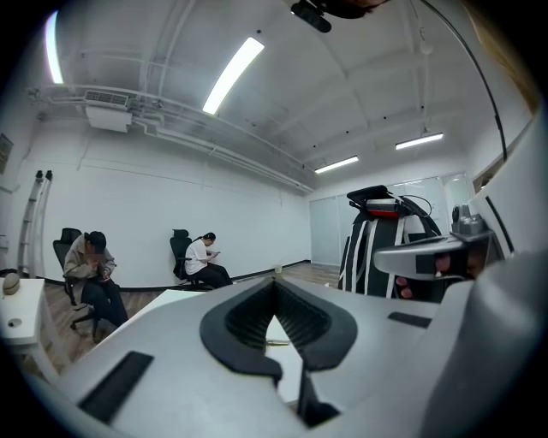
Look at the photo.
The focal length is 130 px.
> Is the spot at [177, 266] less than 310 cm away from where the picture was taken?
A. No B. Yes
B
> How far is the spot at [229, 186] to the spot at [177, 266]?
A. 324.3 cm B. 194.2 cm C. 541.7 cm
B
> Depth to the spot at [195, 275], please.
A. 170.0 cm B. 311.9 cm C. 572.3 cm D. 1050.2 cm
A
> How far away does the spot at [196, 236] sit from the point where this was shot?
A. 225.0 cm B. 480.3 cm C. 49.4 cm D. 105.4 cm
A
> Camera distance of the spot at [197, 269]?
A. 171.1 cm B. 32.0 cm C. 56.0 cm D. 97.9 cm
A
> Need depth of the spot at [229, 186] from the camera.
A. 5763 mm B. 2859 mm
B
